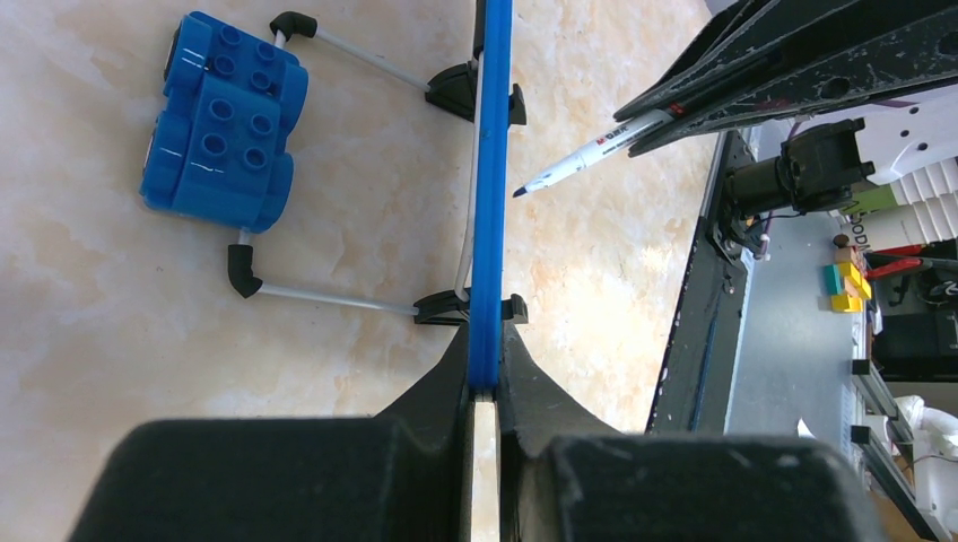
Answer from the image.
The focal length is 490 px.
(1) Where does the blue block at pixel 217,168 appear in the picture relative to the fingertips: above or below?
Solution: above
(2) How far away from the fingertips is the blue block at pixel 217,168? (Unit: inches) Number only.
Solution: 5.5
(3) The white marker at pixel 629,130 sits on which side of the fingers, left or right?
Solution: right
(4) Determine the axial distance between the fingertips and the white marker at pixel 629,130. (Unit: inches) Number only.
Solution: 4.3
